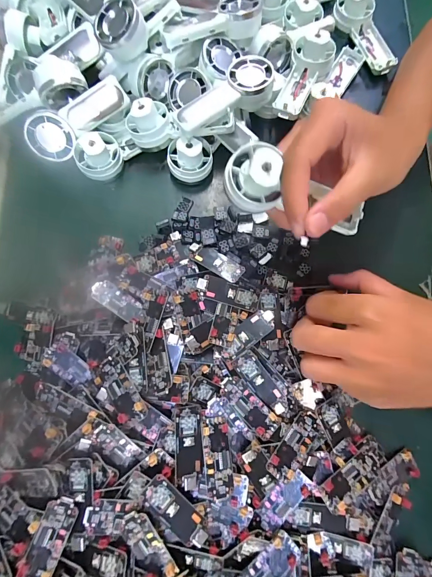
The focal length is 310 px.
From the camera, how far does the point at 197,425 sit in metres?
0.23

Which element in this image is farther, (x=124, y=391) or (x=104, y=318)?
(x=104, y=318)

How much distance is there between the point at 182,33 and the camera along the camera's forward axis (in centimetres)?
26.4

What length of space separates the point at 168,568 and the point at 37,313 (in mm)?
204

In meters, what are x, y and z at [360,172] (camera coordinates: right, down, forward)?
(0.087, -0.069, 0.180)

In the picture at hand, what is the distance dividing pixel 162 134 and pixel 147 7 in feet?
0.37

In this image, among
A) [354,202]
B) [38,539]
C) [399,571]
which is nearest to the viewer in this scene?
[354,202]

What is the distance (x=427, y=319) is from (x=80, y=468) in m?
0.25

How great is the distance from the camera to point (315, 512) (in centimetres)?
22.3

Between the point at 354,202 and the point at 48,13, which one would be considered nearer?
the point at 354,202

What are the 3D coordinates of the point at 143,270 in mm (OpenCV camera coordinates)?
(-59, -15, 261)

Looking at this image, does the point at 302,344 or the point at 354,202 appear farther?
the point at 302,344

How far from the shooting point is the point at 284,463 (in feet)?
0.73

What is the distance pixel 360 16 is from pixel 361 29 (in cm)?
1.2

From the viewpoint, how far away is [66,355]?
25.7cm

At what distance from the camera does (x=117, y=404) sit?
0.23m

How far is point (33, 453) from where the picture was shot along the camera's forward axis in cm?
22.5

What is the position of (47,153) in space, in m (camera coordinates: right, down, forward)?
(-0.146, -0.118, 0.279)

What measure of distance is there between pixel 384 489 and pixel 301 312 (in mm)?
143

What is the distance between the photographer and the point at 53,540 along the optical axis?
8.11 inches

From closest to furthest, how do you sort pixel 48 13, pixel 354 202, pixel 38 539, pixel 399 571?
1. pixel 354 202
2. pixel 38 539
3. pixel 399 571
4. pixel 48 13

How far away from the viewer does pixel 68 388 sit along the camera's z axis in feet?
0.84

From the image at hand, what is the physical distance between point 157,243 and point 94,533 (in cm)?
20.4
